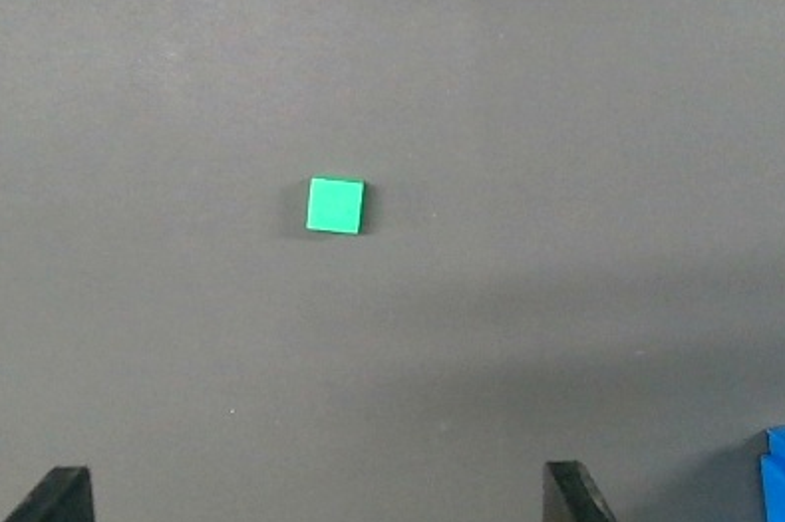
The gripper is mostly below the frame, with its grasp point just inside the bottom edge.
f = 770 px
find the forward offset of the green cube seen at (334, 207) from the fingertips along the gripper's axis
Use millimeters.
Roughly 378 mm.

